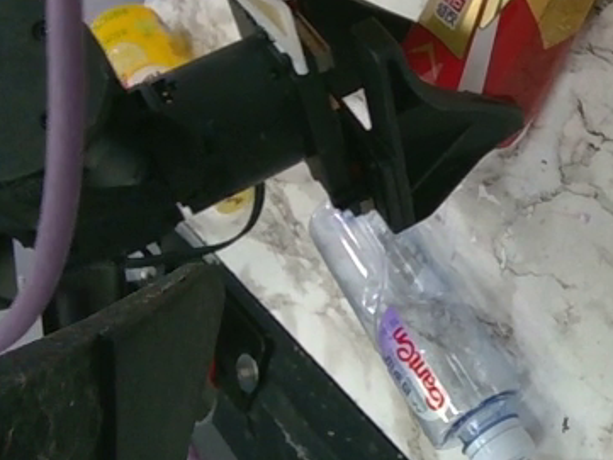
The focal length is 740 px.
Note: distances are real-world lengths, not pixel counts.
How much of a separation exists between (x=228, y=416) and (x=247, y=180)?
1.239ft

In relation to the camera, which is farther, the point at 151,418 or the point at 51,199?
the point at 51,199

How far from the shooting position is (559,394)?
0.367 meters

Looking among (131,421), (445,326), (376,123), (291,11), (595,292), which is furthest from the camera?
(445,326)

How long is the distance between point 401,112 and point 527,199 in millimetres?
127

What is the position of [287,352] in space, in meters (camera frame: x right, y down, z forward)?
(-0.011, 0.090, 0.568)

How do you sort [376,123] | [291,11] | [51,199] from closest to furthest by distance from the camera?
[51,199], [291,11], [376,123]

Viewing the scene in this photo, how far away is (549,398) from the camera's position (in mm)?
372

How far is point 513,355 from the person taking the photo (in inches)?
15.42

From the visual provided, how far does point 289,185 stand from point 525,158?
0.223 meters

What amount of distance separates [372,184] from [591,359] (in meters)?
0.145

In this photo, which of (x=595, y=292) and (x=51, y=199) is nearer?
(x=51, y=199)

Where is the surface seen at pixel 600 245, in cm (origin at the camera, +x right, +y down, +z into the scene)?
(14.3, 0.8, 34.2)

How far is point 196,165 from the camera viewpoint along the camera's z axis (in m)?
0.286

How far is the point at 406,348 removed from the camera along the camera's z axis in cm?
37.9

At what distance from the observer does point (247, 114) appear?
0.286 metres

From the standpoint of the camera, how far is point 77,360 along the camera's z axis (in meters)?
0.103

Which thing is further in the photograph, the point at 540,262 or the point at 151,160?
the point at 540,262

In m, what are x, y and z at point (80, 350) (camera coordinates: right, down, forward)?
(-0.028, 0.016, 0.105)

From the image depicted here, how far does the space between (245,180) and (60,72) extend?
4.12 inches

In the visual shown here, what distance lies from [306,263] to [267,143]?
26.1 centimetres

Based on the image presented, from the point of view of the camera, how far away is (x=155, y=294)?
0.131m

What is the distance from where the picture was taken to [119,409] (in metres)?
0.113
